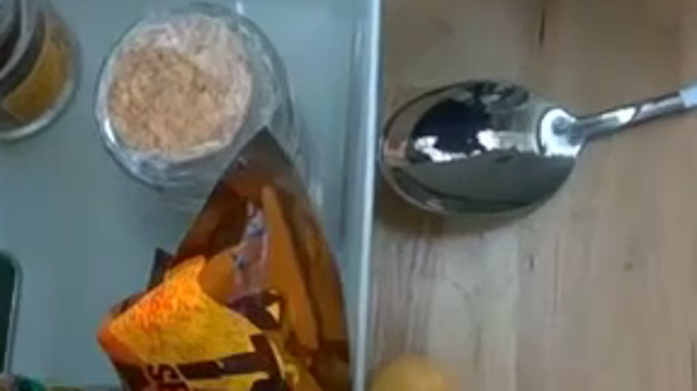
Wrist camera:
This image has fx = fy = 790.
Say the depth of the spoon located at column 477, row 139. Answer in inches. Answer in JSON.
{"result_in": 7.2}
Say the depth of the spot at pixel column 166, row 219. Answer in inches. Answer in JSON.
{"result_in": 7.9}
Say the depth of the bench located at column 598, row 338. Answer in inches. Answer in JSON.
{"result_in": 7.7}
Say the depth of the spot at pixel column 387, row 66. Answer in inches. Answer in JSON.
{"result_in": 8.3}
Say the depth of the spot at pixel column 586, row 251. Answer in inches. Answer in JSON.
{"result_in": 7.9}
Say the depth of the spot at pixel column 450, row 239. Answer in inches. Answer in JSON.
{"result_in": 7.9}
